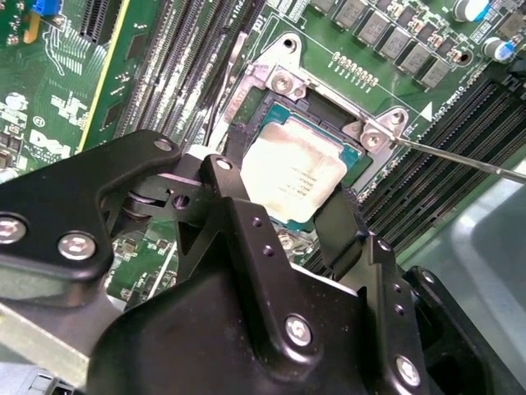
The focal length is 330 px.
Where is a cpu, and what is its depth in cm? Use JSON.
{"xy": [300, 178], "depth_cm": 14.8}
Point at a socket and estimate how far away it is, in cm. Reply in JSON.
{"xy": [329, 106], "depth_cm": 14.1}
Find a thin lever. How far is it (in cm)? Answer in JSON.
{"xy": [460, 159], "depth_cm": 10.8}
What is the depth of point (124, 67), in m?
0.117
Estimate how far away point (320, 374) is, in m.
0.064
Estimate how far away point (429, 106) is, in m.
0.138
